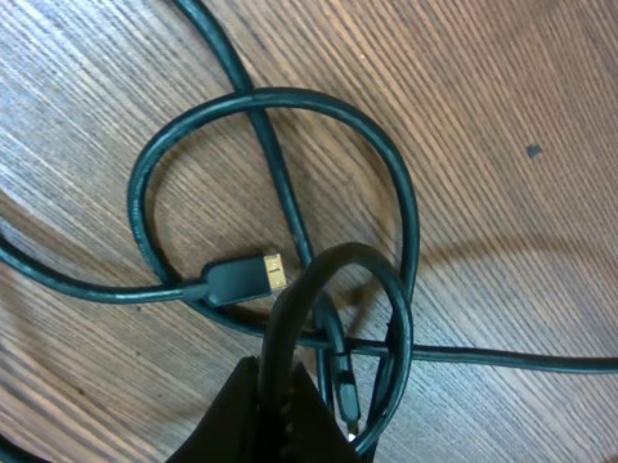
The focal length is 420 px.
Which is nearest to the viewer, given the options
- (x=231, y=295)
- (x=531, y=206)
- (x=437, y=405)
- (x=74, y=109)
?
(x=74, y=109)

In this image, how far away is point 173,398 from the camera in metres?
0.158

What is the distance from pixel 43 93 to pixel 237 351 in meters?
0.109

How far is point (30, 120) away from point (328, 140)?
9.2 centimetres

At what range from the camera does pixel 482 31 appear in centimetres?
14.1

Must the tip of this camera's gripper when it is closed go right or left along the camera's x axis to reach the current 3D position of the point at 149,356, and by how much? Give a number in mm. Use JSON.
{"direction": "left", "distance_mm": 50}

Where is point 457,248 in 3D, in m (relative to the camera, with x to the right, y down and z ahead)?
(0.057, 0.007, 0.166)

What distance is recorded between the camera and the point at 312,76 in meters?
0.132

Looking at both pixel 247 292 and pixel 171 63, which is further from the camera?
pixel 247 292

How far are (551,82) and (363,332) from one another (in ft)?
0.371

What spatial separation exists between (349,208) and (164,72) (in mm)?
75

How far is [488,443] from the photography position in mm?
208

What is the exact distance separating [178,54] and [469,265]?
0.430 feet

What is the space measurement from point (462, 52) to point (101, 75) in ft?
0.376

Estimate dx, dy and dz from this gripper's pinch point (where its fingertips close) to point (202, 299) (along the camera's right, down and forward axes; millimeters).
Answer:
(-28, -11, 47)

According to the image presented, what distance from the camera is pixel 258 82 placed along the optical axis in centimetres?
12.9

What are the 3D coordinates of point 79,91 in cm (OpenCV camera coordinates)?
(-6.8, -4.1, 11.7)

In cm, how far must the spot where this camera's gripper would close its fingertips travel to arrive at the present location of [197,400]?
8.2

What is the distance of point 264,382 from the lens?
0.078 metres

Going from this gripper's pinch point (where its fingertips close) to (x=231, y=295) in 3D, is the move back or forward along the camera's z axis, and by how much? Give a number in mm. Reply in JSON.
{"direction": "forward", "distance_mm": 45}

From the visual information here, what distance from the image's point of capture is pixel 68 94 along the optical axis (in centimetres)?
11.7

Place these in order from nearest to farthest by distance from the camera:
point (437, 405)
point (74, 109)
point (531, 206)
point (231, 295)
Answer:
point (74, 109)
point (231, 295)
point (531, 206)
point (437, 405)

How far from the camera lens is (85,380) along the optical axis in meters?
0.147

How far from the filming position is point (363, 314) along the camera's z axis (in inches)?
6.53

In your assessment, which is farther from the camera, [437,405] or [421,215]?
[437,405]

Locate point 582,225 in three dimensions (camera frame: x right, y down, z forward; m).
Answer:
(0.110, -0.002, 0.177)

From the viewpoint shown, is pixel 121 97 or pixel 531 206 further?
pixel 531 206
